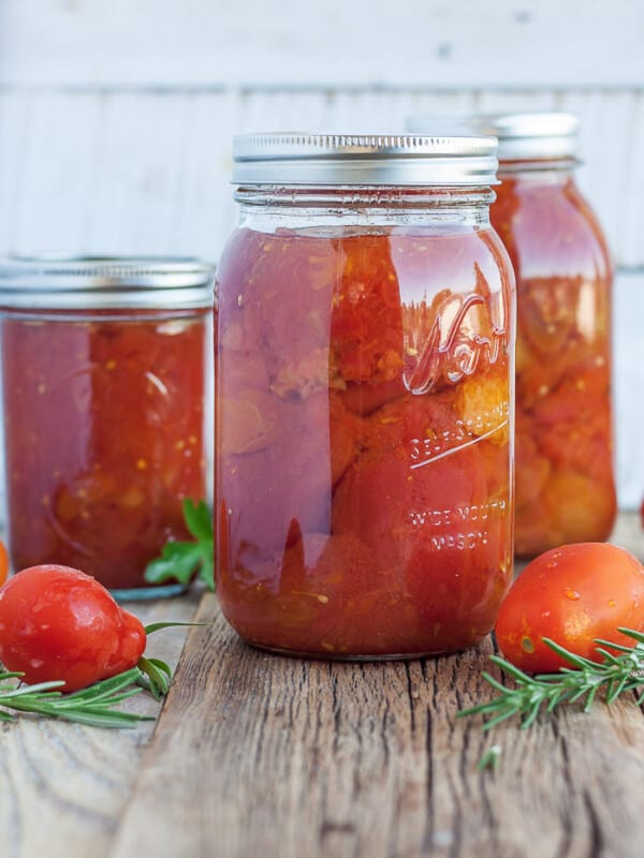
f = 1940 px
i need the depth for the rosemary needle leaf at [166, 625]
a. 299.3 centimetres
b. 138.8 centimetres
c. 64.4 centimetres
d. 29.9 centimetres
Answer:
c.
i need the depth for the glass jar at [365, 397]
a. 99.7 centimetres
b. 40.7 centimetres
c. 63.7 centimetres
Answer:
c.
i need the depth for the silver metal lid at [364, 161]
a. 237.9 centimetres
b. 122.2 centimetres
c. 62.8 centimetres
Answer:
c.
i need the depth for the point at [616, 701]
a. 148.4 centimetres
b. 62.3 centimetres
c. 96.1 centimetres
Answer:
b.
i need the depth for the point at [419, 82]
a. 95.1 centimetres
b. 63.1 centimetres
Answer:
a.
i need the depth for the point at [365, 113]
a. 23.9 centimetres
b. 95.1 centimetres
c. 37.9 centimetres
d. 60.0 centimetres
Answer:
b.
